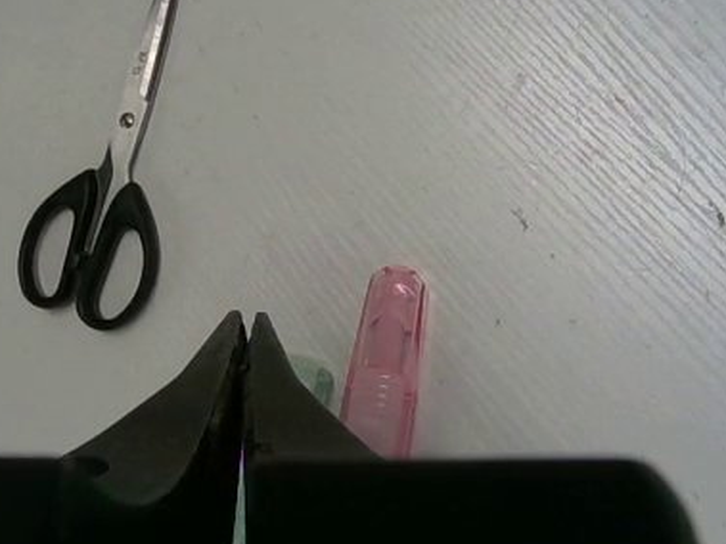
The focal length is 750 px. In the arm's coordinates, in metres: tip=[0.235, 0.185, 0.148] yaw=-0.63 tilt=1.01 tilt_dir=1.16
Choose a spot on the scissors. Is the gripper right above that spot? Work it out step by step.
Scissors: at (110, 205)
Where the gripper would land: (378, 322)
Gap right in the image ~ -0.112 m
Gap up in the image ~ 0.047 m
Image right, in the arm's axes = (cos(yaw), sin(yaw)) = (cos(-0.63), sin(-0.63)) = (0.808, -0.589)
Image up, in the arm's axes = (-sin(yaw), cos(yaw)) = (0.589, 0.808)
Move = gap right * image right + gap up * image up = -0.112 * (0.808, -0.589) + 0.047 * (0.589, 0.808) = (-0.063, 0.104) m
Goal = tip + move = (0.235, 0.185) + (-0.063, 0.104) = (0.172, 0.289) m
Distance to move = sqrt((-0.063)**2 + 0.104**2) = 0.122 m
Lined up (within 0.02 m)? 0.122 >= 0.02, so no
